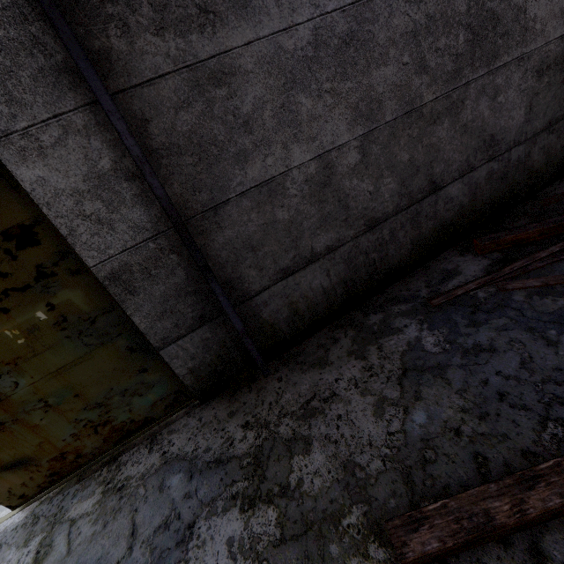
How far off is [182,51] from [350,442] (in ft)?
14.3

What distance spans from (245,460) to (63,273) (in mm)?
3009

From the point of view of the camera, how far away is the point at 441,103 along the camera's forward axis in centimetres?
411

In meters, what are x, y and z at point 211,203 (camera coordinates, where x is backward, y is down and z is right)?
(-3.37, -0.94, -0.84)

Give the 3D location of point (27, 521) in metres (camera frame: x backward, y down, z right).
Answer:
(-3.73, 3.17, -3.36)

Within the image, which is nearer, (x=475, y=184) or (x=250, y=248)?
(x=250, y=248)

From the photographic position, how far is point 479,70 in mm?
4180

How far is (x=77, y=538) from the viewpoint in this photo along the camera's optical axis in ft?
10.7

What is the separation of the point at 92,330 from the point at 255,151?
118 inches

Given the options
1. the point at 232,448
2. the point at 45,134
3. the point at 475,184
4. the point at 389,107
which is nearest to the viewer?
the point at 45,134

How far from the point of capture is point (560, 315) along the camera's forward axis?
333 cm

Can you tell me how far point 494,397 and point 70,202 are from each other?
475 centimetres

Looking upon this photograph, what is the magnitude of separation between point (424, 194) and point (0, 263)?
5.64 meters

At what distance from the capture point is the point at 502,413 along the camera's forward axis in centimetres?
272

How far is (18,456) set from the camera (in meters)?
3.71

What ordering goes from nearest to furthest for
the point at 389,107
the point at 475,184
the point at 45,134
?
1. the point at 45,134
2. the point at 389,107
3. the point at 475,184

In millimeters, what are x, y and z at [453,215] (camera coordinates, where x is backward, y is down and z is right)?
(-4961, -1170, 3015)

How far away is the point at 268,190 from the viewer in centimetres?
358

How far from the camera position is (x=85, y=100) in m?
2.65

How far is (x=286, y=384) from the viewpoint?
13.1 ft

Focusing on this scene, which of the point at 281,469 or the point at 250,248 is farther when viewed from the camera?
the point at 250,248

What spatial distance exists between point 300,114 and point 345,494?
4.13 metres

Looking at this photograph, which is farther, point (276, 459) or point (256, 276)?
point (256, 276)
